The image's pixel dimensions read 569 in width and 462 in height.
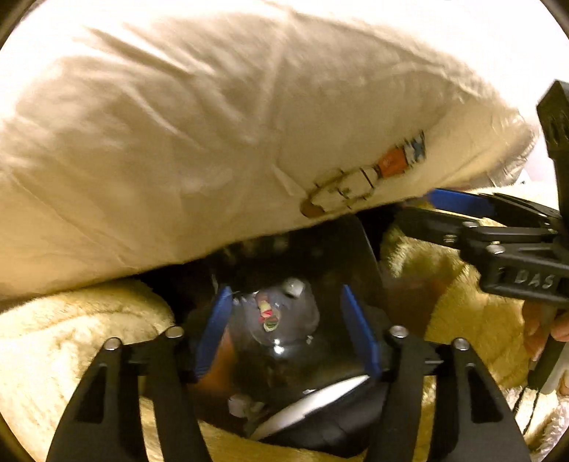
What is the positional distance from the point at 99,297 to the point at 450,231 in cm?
31.9

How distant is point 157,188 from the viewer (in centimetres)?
9.9

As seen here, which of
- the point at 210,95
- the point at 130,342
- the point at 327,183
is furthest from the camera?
the point at 130,342

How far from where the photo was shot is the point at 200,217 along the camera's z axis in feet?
0.46

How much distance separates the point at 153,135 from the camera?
0.240ft

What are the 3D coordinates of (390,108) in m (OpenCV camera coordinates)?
(0.062, -0.072, 0.108)

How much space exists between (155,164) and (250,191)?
63 millimetres

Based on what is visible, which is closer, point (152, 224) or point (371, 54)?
point (371, 54)

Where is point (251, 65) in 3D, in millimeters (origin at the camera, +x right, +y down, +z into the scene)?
(-12, -60, 66)

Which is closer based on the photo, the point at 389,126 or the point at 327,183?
the point at 389,126

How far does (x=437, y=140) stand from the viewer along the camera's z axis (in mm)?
154

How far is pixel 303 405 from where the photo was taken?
0.24 m

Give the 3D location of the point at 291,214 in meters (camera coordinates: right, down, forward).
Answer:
(0.006, -0.014, 0.196)

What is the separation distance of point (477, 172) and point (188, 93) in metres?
0.41

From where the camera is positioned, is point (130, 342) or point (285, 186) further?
point (130, 342)

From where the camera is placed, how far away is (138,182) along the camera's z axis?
90 mm

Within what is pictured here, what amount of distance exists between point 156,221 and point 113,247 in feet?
0.15

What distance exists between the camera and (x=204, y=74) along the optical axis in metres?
0.06

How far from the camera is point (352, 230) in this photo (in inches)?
11.86

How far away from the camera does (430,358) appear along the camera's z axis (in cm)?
5.5

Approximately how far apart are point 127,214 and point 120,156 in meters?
0.04

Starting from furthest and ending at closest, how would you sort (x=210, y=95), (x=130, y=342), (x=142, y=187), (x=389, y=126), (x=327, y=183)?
(x=130, y=342)
(x=327, y=183)
(x=389, y=126)
(x=142, y=187)
(x=210, y=95)

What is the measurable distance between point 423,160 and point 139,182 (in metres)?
0.23
